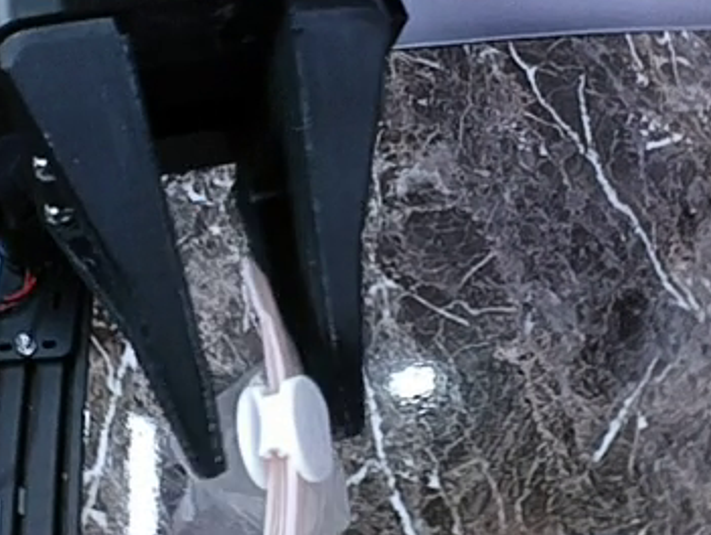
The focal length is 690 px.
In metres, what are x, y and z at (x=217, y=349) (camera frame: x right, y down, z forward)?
(-0.090, 0.054, 0.448)

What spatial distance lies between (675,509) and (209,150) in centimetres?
37.2

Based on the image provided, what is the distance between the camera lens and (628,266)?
0.471m

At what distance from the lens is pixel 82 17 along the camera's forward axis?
0.340 feet

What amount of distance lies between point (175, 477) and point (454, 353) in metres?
0.192

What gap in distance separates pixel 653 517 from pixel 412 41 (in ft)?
1.475

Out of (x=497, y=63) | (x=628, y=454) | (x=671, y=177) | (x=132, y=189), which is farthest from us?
(x=497, y=63)

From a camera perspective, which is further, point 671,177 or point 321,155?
point 671,177

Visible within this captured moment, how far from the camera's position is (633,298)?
1.504ft

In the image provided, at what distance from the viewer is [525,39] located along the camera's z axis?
59.2 cm

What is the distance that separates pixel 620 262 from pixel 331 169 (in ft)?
1.327

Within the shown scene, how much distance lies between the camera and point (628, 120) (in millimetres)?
538

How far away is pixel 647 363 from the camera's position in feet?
1.425

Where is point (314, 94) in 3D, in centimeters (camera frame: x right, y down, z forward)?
(-0.7, -3.0, 11.7)

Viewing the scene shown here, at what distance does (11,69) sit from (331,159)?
0.183 feet

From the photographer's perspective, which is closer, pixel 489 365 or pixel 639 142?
pixel 489 365

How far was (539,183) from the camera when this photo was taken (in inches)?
20.03

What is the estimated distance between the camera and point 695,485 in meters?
0.391

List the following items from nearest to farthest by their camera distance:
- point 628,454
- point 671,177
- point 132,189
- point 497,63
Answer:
point 132,189
point 628,454
point 671,177
point 497,63

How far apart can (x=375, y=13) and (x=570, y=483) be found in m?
0.352

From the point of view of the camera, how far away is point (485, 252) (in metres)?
0.481

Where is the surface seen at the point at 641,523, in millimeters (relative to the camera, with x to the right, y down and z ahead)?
(176, 156, 382)

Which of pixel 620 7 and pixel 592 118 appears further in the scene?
pixel 620 7
